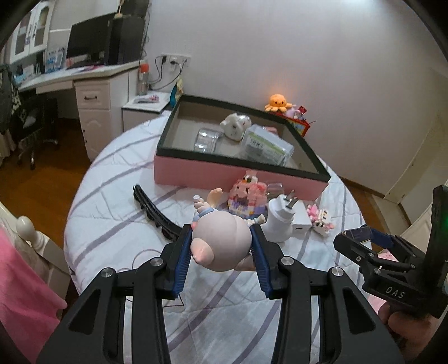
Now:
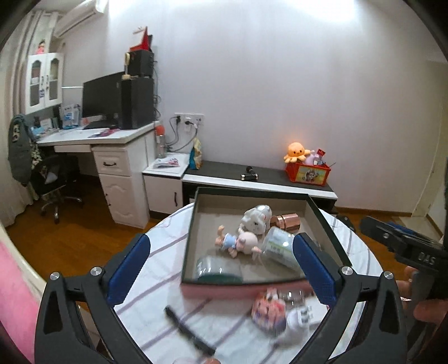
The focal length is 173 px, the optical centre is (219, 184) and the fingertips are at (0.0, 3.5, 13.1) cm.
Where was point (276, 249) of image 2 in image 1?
[256, 143]
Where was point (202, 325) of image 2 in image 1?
[173, 211]
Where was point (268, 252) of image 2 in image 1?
[248, 148]
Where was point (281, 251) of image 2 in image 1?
[261, 145]
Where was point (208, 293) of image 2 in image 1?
[183, 173]
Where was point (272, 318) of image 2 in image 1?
[252, 201]
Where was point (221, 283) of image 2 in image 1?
[200, 155]
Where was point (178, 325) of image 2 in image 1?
[147, 208]
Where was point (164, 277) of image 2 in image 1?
[138, 164]
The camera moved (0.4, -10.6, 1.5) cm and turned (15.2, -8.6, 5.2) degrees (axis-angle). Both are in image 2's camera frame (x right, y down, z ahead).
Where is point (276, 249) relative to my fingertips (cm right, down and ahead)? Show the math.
Same point in image 1: (256, 143)
Lens distortion: too large to triangulate
Estimated depth ≈ 26.3 cm
Right of the camera ≈ 9.5 cm
Down from the camera ≈ 10.9 cm
From the fingertips = (right, down, depth) - fingertips = (9.5, 10.9, 26.3) - (0.0, 3.5, 13.1) = (9.5, 7.4, 13.2) cm
Is that point where the fingertips would close? no
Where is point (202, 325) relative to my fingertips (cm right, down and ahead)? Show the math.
Same point in image 1: (173, 211)
Lens distortion: too large to triangulate
Estimated depth ≈ 17.9 cm
Right of the camera ≈ -2.3 cm
Down from the camera ≈ 19.5 cm
From the fingertips = (right, down, depth) - fingertips = (-2.3, 19.5, 17.9) - (0.0, 3.5, 13.1) = (-2.3, 16.0, 4.8) cm
Is that point where the fingertips would close? no
